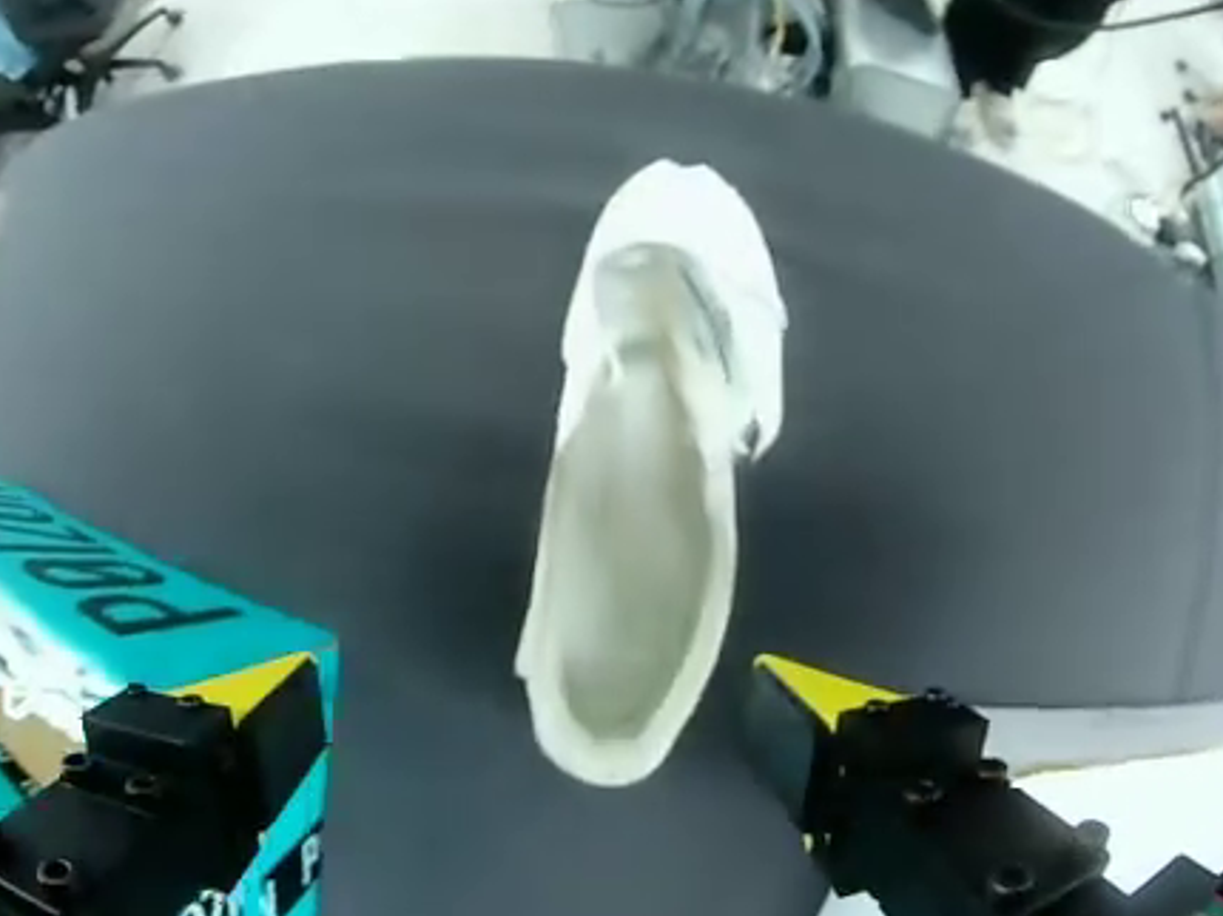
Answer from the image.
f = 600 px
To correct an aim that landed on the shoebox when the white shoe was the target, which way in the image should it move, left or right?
right
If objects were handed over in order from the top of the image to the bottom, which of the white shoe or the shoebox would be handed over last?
the shoebox
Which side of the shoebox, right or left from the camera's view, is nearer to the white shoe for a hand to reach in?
right
